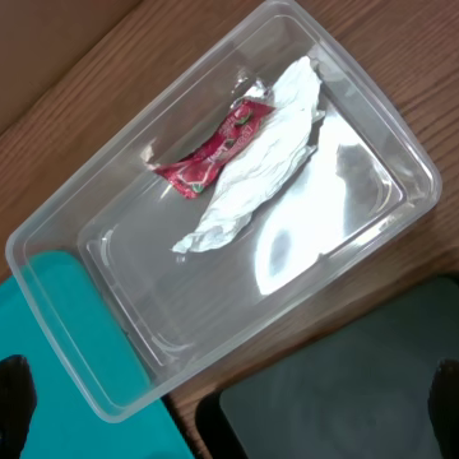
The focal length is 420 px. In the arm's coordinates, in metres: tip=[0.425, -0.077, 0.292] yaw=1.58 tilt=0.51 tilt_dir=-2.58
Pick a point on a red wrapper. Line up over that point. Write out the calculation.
Red wrapper: pixel (189, 174)
Spot straight below the gripper: (321, 265)
Offset right in the image ≈ -0.120 m
Offset up in the image ≈ 0.084 m
Image right, in the arm's axes = (cos(yaw), sin(yaw)) = (cos(1.58), sin(1.58)) = (-0.009, 1.000)
Image up, in the arm's axes = (-sin(yaw), cos(yaw)) = (-1.000, -0.009)
Move = offset right × image right + offset up × image up = -0.120 × (-0.009, 1.000) + 0.084 × (-1.000, -0.009) = (-0.083, -0.121) m
Target = tip + move = (0.425, -0.077) + (-0.083, -0.121) = (0.342, -0.198) m
Distance to move = √((-0.083)² + (-0.121)²) = 0.147 m
Lined up to begin with (within 0.02 m)? 0.147 ≥ 0.02, so no
